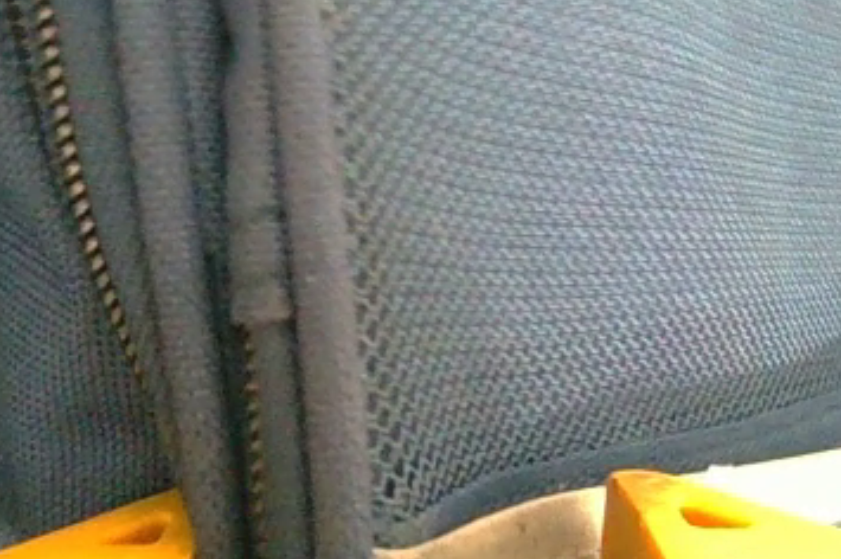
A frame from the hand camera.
Operator: Could you tell me how far to the left or right the zipper located at <17, 22> is from the fingers?
a. 3.5 centimeters left
b. 3.5 centimeters right
Robot: a.
Operator: If we only count the gripper's forward direction, how far is the zipper located at <17, 22> from the fingertips in centimetres?
Robot: 0.8 centimeters.
Operator: To aim the TCP right at the zipper located at <17, 22>, is that up or down in the image?
a. up
b. down
Robot: a.
